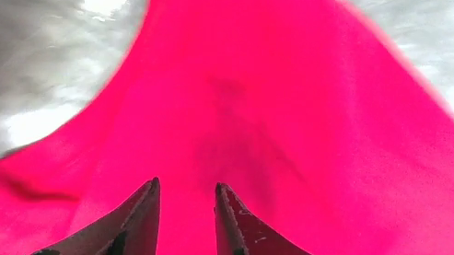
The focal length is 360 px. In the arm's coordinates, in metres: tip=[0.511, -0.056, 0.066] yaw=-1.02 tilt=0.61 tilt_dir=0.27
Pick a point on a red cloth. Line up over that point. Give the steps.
Red cloth: at (254, 84)
Where the gripper would land: (173, 151)
Error right in the image ≈ 0.044 m
Error up in the image ≈ 0.037 m
Image right, in the arm's axes = (cos(yaw), sin(yaw)) = (cos(-1.02), sin(-1.02)) = (0.523, -0.852)
Image up, in the arm's axes = (-sin(yaw), cos(yaw)) = (0.852, 0.523)
Move = error right × image right + error up × image up = 0.044 × (0.523, -0.852) + 0.037 × (0.852, 0.523) = (0.055, -0.018) m
New position = tip + move = (0.511, -0.056) + (0.055, -0.018) = (0.566, -0.074) m
Length of the move = √(0.055² + (-0.018)²) = 0.058 m
Lined up already (within 0.02 m)? 0.058 ≥ 0.02, so no
